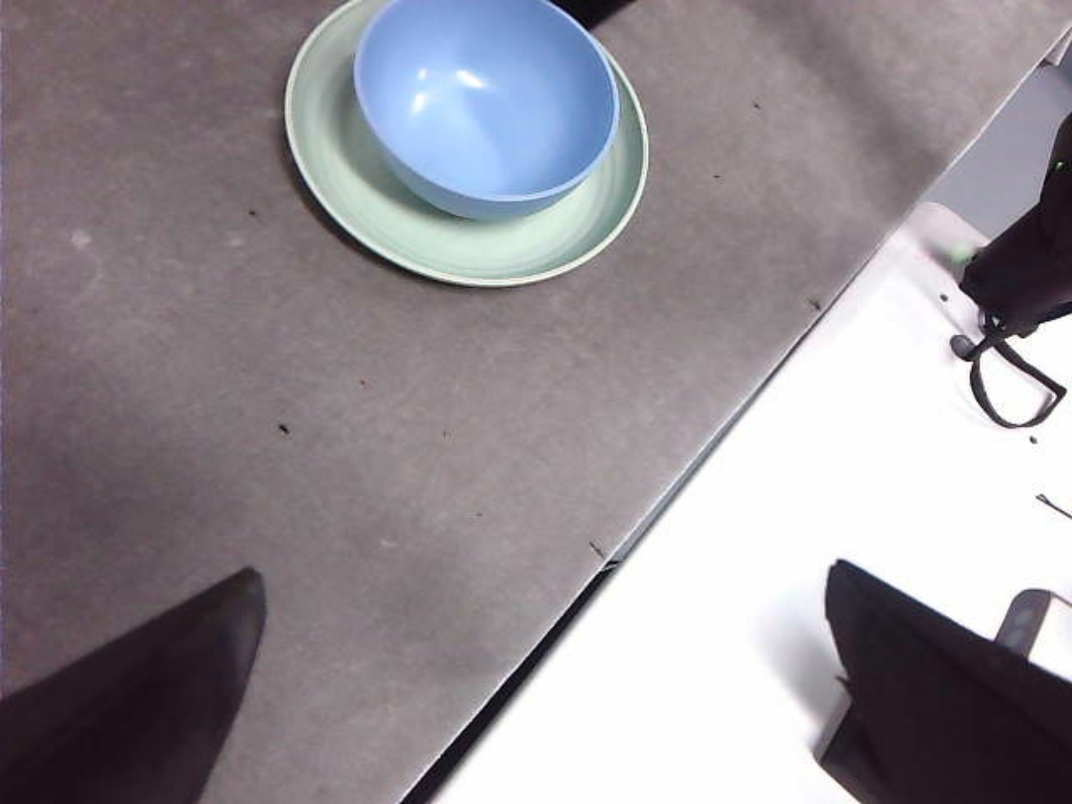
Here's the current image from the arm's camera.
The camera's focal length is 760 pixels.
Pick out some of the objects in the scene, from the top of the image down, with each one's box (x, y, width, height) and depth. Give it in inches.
blue bowl: [353, 0, 267, 219], 18.0 in
green plate: [285, 0, 363, 286], 16.1 in

